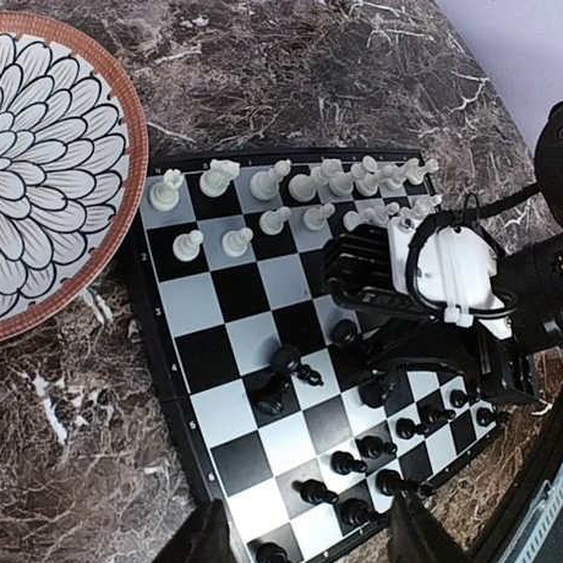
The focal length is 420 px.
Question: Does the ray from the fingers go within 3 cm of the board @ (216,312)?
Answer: No.

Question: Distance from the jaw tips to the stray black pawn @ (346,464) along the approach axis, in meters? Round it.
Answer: 0.12 m.

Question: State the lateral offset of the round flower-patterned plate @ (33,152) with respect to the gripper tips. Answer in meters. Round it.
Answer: Left: 0.16 m.

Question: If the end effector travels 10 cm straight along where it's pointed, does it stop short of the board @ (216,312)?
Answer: Yes.

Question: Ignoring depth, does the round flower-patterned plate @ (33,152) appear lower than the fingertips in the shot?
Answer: No.

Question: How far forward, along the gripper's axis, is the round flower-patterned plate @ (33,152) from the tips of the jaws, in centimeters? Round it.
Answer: 16 cm.

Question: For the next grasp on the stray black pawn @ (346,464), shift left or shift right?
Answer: Right.

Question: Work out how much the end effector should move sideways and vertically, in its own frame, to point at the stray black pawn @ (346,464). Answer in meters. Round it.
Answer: Right: 0.03 m / down: 0.11 m.

